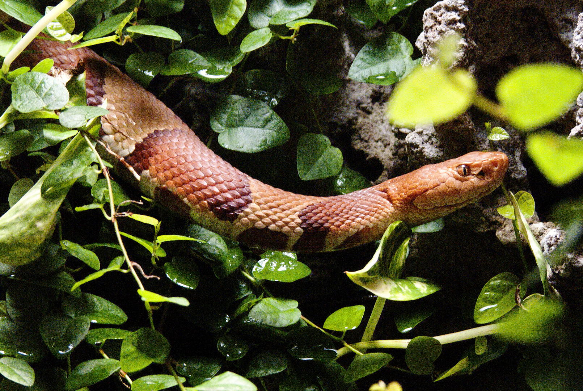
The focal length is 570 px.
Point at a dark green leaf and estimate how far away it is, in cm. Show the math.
Location: (248, 125)
Opposite edges: (212, 114), (288, 137)
Apparent span = √((288 - 212)² + (137 - 114)²) = 79 px
Physical span ≈ 2.9 cm
Distance from the camera = focal length · physical span / apparent span = 570 · 2.9 / 79 = 20.9 cm
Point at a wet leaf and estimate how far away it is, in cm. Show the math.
Location: (280, 267)
Opposite edges: (253, 266), (311, 270)
Apparent span = √((311 - 253)² + (270 - 266)²) = 58 px
Physical span ≈ 1.9 cm
Distance from the camera = focal length · physical span / apparent span = 570 · 1.9 / 58 = 18.7 cm
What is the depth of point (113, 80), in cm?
20.8
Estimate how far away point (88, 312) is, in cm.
17.7
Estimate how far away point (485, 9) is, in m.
0.20
